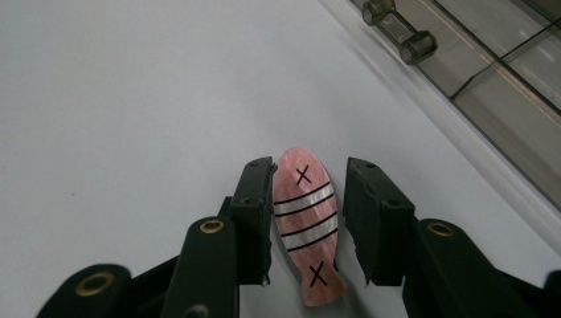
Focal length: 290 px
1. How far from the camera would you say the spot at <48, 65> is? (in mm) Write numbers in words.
one hundred thirty-nine millimetres
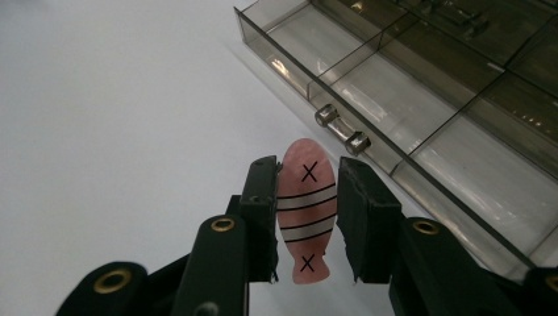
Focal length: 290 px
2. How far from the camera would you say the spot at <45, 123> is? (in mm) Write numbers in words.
two hundred three millimetres
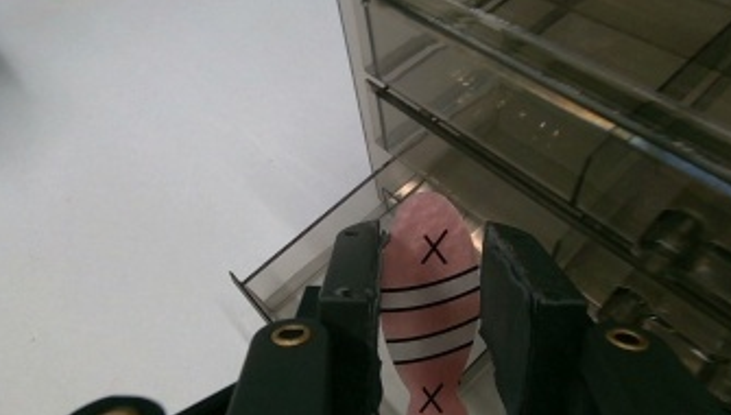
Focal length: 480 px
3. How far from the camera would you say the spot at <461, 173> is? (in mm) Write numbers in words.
one hundred forty-seven millimetres
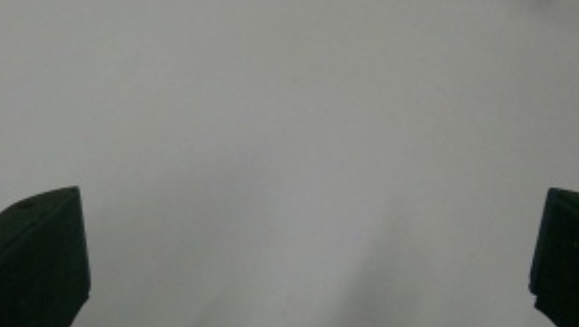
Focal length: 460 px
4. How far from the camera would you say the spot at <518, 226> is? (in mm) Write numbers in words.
one hundred eighty-one millimetres
